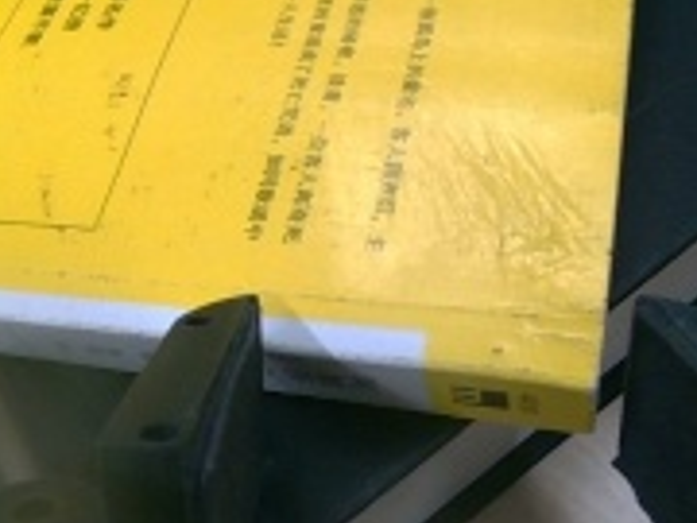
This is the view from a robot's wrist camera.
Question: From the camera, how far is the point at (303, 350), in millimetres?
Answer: 102 mm

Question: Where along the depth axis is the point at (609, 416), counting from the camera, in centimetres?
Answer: 14.3 cm

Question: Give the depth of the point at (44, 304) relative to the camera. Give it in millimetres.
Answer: 114 mm

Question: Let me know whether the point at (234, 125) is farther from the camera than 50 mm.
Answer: Yes

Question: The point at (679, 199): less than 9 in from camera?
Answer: Yes

